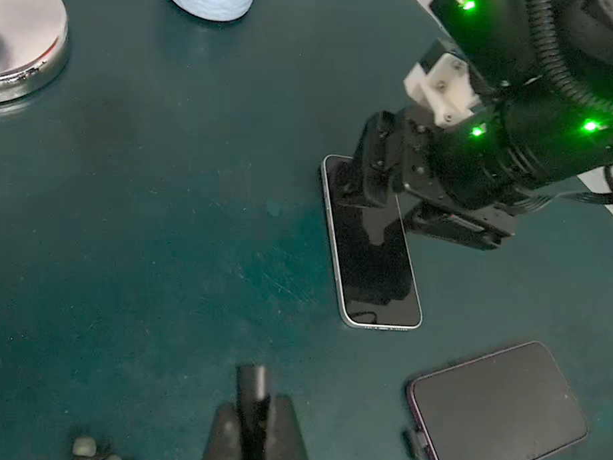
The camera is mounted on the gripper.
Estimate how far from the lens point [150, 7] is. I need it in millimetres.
It's 418mm away.
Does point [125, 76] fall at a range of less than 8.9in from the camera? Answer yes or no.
No
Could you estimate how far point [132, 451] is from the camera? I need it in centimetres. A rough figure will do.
It's 27cm away.
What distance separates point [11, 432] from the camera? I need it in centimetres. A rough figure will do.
It's 24cm away.
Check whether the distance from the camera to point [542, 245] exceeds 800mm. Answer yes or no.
No
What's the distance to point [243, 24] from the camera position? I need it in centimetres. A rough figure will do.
Point [243, 24] sits about 46cm away.
